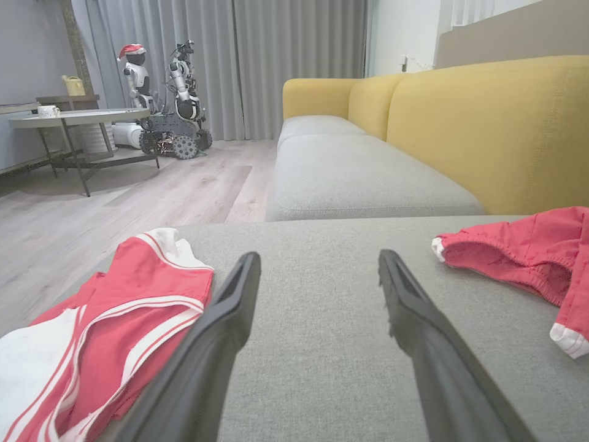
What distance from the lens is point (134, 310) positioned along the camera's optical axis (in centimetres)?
29.1

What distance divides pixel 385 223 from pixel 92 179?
7.698 feet

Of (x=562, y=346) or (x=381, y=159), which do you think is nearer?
(x=562, y=346)

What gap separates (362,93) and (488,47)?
1008mm

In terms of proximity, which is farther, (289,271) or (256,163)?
(256,163)

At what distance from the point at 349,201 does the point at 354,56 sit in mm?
3345

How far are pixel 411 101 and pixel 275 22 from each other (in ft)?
8.848

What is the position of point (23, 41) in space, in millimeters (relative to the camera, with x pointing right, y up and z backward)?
(-2163, 1433, -2469)

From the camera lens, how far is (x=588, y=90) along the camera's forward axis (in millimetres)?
571

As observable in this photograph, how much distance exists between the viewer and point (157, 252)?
0.373 metres

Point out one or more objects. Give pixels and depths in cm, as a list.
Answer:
- round table [78, 116]: 177.5 cm

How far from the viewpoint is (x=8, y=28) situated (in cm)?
232.7

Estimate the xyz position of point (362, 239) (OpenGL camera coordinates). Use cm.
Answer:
(10.5, -2.8, -45.9)

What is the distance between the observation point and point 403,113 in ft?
4.682

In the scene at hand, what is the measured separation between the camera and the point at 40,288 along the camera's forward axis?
41.04 inches

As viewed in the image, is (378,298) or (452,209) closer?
(378,298)

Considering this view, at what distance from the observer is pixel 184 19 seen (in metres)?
3.341

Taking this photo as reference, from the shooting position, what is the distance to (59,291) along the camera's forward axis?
1.026 m
